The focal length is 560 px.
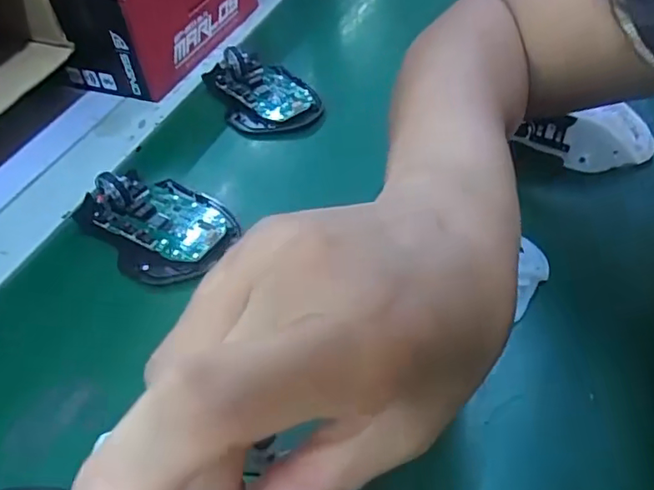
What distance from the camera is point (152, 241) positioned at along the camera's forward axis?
1.155 ft

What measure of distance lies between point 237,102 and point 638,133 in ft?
0.95

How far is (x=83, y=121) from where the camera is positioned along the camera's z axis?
0.46 metres

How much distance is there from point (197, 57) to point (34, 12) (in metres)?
0.13

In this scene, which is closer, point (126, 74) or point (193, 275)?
point (193, 275)

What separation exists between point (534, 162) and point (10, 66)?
0.41 metres

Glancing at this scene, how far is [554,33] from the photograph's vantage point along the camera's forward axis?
31.9cm

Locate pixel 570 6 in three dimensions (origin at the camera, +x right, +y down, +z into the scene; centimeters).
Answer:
(13.3, -13.0, 30.9)

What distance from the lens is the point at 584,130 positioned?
1.217 feet

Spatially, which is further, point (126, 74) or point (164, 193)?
point (126, 74)

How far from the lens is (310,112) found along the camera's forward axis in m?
0.44

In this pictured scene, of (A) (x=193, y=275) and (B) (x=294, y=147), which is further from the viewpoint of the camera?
(B) (x=294, y=147)

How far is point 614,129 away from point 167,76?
0.35 metres

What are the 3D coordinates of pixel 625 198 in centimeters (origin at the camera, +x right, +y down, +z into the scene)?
(19.5, -3.0, 37.2)

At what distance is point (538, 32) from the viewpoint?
1.036 ft

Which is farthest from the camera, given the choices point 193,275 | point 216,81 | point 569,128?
point 216,81

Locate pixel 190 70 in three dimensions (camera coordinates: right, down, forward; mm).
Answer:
(-123, -157, 505)

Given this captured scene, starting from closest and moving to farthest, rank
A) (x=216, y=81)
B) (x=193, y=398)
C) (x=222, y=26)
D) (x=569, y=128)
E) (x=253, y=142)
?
(x=193, y=398) < (x=569, y=128) < (x=253, y=142) < (x=216, y=81) < (x=222, y=26)

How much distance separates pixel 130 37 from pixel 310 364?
0.41m

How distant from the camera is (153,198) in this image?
0.39 m

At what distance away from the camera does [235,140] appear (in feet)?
1.43

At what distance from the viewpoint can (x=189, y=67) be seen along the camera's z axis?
0.51m

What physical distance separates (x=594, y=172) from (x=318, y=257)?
0.31 m
